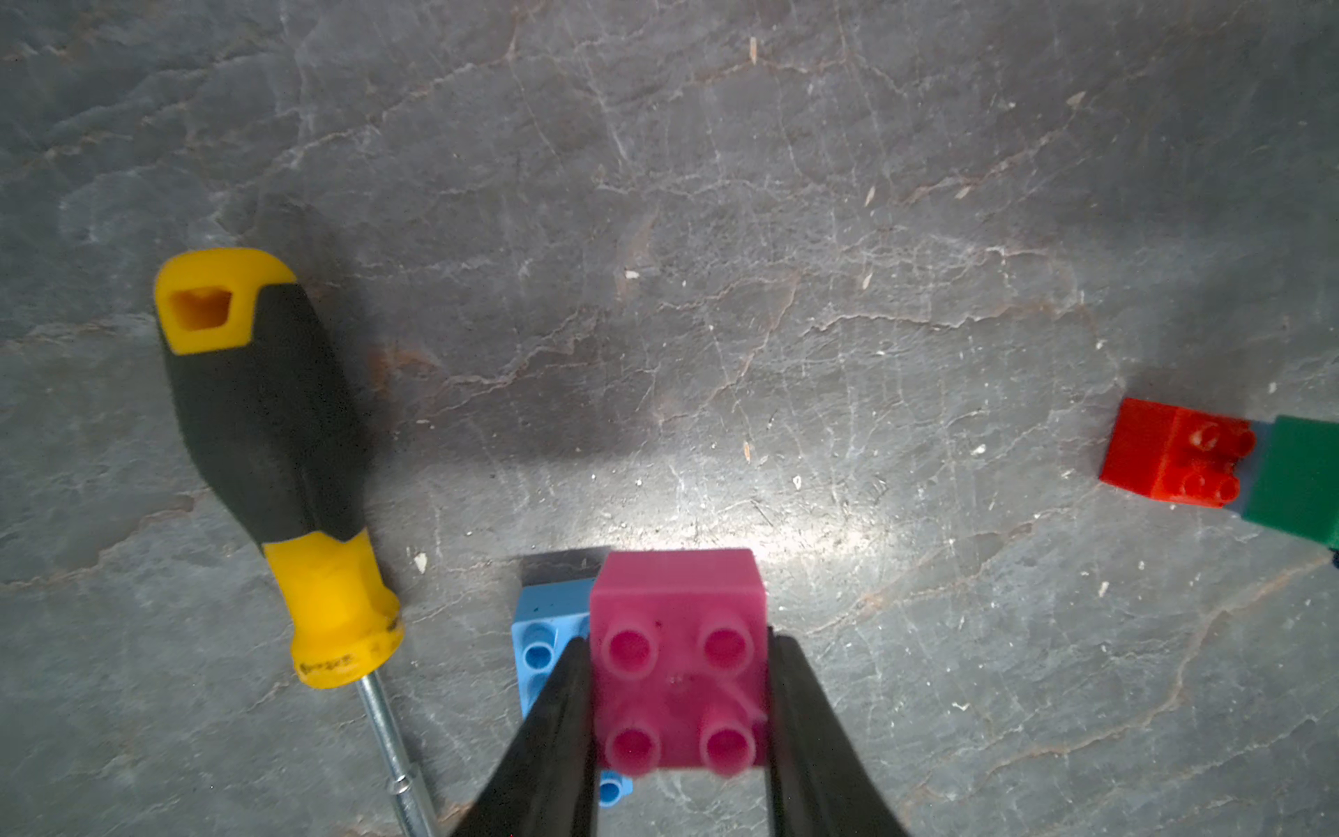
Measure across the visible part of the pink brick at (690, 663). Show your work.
Real size ≈ 3.1 cm
Edge pixels: (593, 665), (766, 662)
Apparent size = sqrt((766 - 593)^2 + (665 - 662)^2) = 173 px
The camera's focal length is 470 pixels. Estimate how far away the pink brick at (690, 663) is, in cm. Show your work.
Depth = focal length * real size / apparent size = 470 * 3.1 / 173 = 8.4 cm
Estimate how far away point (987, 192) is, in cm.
15.5
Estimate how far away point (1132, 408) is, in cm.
17.5
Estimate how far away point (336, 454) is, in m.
0.119
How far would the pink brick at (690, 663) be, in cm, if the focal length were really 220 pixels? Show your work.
Depth = focal length * real size / apparent size = 220 * 3.1 / 173 = 3.9 cm
